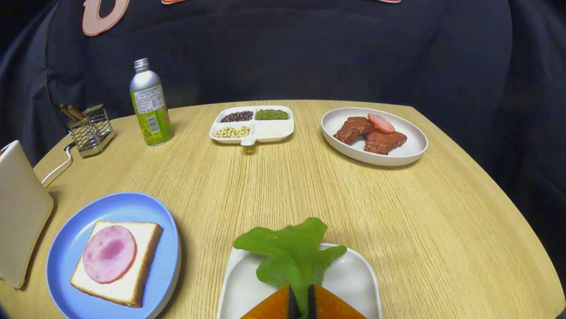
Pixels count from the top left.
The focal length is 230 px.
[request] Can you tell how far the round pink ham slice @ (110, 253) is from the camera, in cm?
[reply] Around 17.9 cm
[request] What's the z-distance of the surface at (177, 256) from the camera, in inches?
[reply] Around 7.2 in
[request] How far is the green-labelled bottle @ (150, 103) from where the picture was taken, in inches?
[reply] Around 14.9 in
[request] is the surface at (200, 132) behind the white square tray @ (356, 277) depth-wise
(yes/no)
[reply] Yes
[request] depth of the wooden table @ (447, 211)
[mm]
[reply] Around 267 mm
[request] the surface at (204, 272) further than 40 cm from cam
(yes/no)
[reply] No
